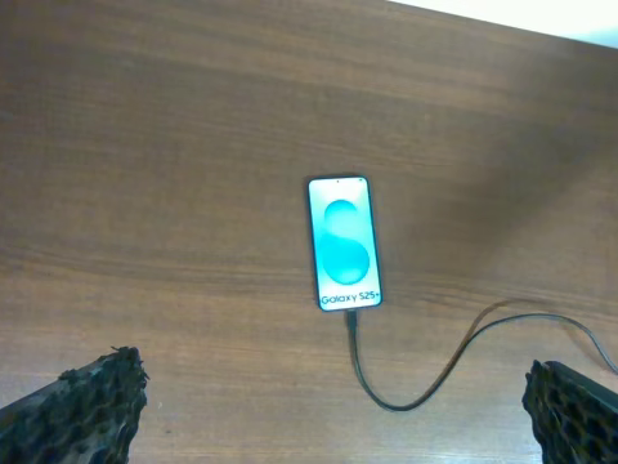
i wonder if the phone is wider than 0.1m
[a] No
[b] Yes
[a]
what depth is the phone at
[a] 0.153m
[b] 0.275m
[c] 0.085m
[d] 0.496m
[d]
The phone — real length?
[a] 0.317m
[b] 0.158m
[b]
